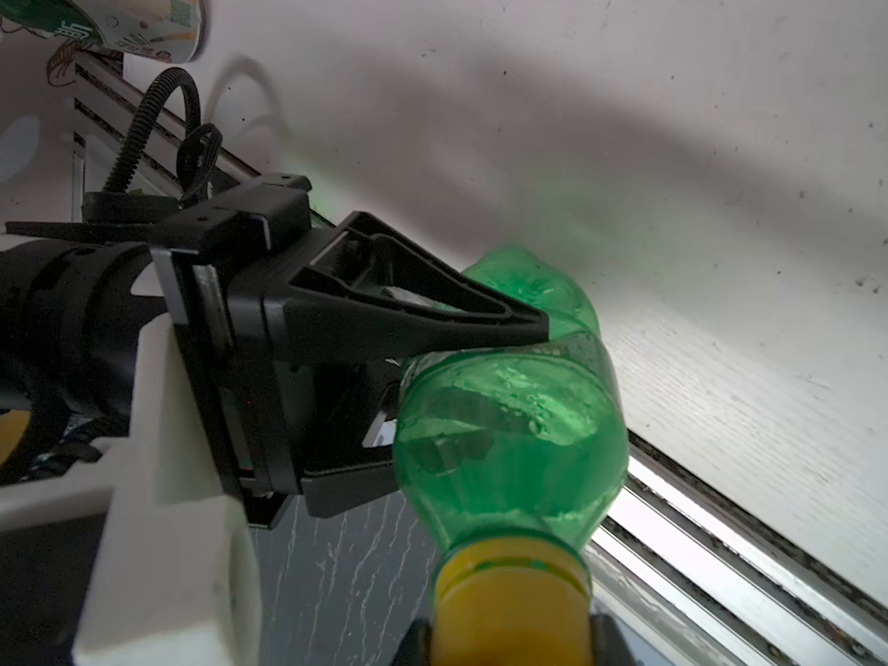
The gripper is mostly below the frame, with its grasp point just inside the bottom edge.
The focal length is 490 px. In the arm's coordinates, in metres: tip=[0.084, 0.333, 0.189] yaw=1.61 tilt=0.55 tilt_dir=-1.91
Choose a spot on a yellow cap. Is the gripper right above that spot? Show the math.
Yellow cap: at (512, 637)
Where the gripper would land: (514, 642)
Offset right in the picture ≈ 0.005 m
Offset up in the picture ≈ 0.012 m
Picture right, in the arm's axes = (cos(yaw), sin(yaw)) = (cos(1.61), sin(1.61)) = (-0.039, 0.999)
Picture up, in the arm's axes = (-sin(yaw), cos(yaw)) = (-0.999, -0.039)
Move = offset right × picture right + offset up × picture up = 0.005 × (-0.039, 0.999) + 0.012 × (-0.999, -0.039) = (-0.012, 0.005) m
New position = tip + move = (0.084, 0.333) + (-0.012, 0.005) = (0.072, 0.338) m
Distance to move = √((-0.012)² + 0.005²) = 0.013 m
Lined up (within 0.02 m)? 0.013 < 0.02, so yes
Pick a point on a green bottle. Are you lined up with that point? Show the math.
Green bottle: at (512, 429)
Where the gripper would land: (514, 642)
Offset right in the picture ≈ -0.018 m
Offset up in the picture ≈ 0.028 m
Picture right, in the arm's axes = (cos(yaw), sin(yaw)) = (cos(1.61), sin(1.61)) = (-0.039, 0.999)
Picture up, in the arm's axes = (-sin(yaw), cos(yaw)) = (-0.999, -0.039)
Move = offset right × picture right + offset up × picture up = -0.018 × (-0.039, 0.999) + 0.028 × (-0.999, -0.039) = (-0.027, -0.019) m
New position = tip + move = (0.084, 0.333) + (-0.027, -0.019) = (0.057, 0.314) m
Distance to move = √((-0.027)² + (-0.019)²) = 0.033 m
Lined up (within 0.02 m)? 0.033 ≥ 0.02, so no
